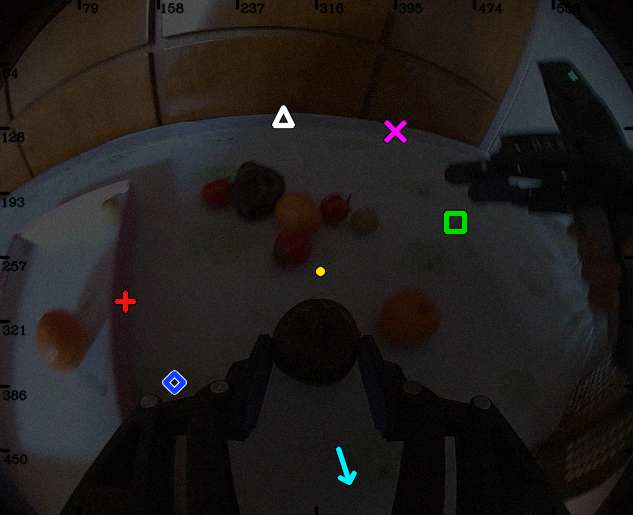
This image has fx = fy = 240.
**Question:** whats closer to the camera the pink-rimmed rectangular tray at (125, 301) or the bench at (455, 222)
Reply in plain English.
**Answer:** The pink-rimmed rectangular tray, I think.

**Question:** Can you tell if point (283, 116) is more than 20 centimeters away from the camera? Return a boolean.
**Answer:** True

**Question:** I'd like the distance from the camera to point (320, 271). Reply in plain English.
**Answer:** Looks like 18.0 centimeters.

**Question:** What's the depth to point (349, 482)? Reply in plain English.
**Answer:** Estimated at 9.9 centimeters.

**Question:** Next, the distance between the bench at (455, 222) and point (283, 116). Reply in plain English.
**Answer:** Estimated: 30.6 centimeters.

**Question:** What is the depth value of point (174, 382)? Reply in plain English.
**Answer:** The depth is 11.6 centimeters.

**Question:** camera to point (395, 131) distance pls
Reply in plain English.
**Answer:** 38.1 centimeters.

